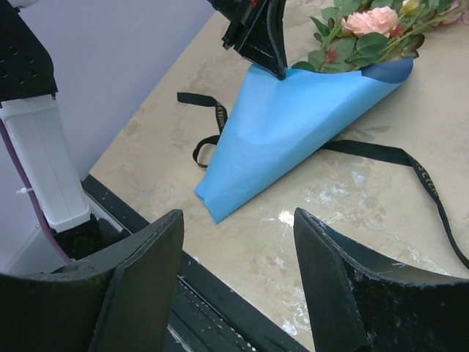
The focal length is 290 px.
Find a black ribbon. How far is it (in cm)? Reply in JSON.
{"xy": [382, 153], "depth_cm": 43.1}
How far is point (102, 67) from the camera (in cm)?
66.3
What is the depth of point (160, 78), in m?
0.78
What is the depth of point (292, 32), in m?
0.63
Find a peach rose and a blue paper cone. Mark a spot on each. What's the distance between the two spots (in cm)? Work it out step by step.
Peach rose: at (379, 20), depth ~ 46.0 cm
Blue paper cone: at (282, 120), depth ~ 42.3 cm
Difference in the image plane ~ 23.7 cm
Depth difference = 46.0 - 42.3 = 3.7 cm
Total distance = sqrt(difference in the image plane**2 + depth difference**2) = sqrt(23.7**2 + 3.7**2) = 24.0 cm
